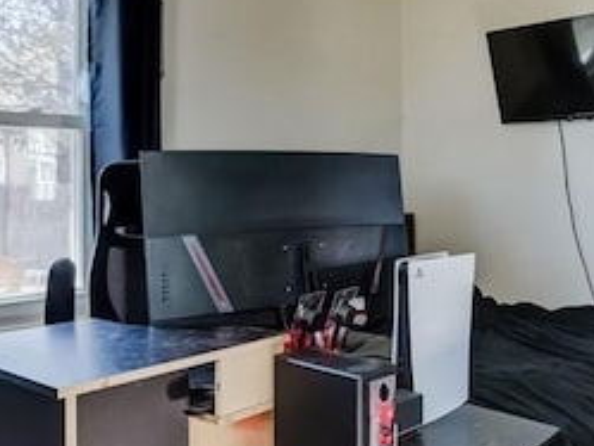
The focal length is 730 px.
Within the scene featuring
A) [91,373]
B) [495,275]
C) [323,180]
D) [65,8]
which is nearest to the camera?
[91,373]

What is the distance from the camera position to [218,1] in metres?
3.31

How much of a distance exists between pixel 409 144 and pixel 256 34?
3.76 ft

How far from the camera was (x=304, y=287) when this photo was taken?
65.7 inches

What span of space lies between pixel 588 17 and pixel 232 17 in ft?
5.22

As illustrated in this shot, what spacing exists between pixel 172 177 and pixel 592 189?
93.4 inches

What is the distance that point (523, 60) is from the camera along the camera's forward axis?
340 centimetres

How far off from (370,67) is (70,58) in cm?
165

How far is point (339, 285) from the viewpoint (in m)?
1.72

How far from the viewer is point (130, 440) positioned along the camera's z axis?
4.54 ft

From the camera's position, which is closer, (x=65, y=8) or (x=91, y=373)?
(x=91, y=373)

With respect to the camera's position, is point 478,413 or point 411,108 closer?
point 478,413

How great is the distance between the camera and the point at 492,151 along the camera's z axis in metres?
3.70

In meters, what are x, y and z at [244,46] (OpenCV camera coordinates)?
(-0.21, -0.80, 3.42)

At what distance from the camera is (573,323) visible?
10.2 ft

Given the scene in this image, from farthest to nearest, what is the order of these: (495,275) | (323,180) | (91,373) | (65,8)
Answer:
(495,275)
(65,8)
(323,180)
(91,373)

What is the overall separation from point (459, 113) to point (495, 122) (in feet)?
0.81

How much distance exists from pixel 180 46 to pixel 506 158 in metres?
1.67

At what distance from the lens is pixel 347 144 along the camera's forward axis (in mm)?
3885

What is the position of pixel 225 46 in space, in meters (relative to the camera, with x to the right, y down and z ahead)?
(-0.29, -0.78, 3.35)

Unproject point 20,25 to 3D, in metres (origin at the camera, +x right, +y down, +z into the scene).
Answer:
(-0.95, -0.70, 2.81)

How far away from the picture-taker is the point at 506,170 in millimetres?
3639

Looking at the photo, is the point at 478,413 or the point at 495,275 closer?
the point at 478,413
